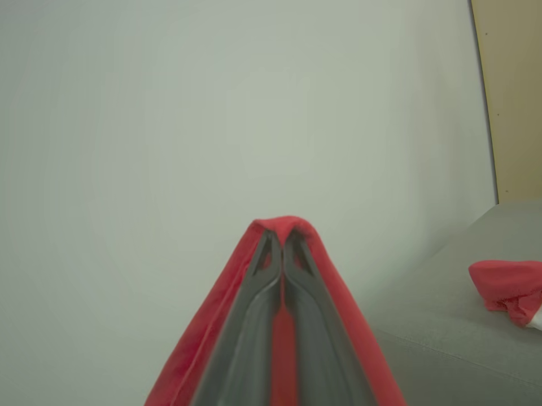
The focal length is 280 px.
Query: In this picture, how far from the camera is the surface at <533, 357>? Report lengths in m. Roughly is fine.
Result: 0.38 m
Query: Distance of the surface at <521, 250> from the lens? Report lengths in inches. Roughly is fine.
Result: 25 in
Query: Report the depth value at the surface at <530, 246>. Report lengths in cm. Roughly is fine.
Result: 65 cm
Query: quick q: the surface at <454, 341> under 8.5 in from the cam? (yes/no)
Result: no
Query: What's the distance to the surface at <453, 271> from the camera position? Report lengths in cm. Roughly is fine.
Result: 65 cm
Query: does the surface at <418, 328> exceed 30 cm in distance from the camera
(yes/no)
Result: yes
